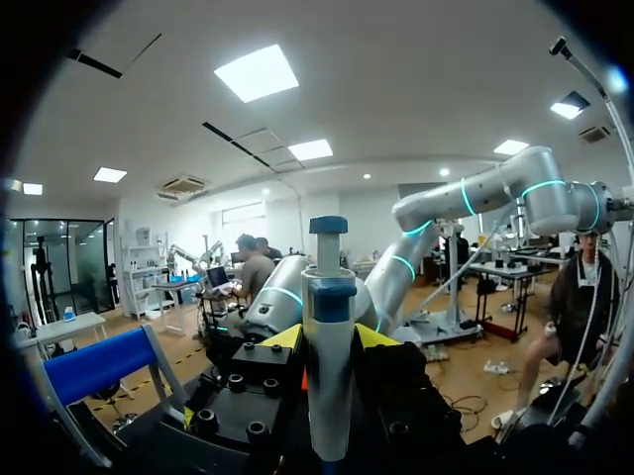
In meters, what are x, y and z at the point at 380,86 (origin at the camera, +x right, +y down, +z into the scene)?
(0.539, -1.627, 1.606)

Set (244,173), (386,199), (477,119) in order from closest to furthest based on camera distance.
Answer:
(477,119) < (244,173) < (386,199)

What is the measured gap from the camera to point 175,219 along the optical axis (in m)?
4.376

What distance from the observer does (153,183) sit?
283.3 centimetres

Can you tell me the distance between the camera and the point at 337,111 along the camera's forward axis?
206.4cm

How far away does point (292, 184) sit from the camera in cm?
450.9

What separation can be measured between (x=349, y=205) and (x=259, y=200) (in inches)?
95.00

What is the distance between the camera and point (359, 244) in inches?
205.87

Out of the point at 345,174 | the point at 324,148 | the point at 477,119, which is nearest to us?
the point at 477,119

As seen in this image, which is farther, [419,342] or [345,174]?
[345,174]

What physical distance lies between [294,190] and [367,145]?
237.6cm

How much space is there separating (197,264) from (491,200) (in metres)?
3.025

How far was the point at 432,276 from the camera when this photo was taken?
445.9 centimetres

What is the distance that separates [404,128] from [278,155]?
1.994 m

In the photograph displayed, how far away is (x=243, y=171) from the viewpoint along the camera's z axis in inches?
137.73

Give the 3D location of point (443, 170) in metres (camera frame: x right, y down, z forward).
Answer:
(2.591, -1.729, 3.965)

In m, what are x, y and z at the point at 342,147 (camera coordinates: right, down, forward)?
(0.241, -1.611, 3.113)

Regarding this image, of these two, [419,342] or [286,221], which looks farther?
[286,221]

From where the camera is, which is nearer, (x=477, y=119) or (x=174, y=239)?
(x=477, y=119)

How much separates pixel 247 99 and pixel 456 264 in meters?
2.777

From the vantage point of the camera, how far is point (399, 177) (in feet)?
14.859

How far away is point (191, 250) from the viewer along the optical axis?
482.2 cm

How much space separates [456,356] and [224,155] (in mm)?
3882
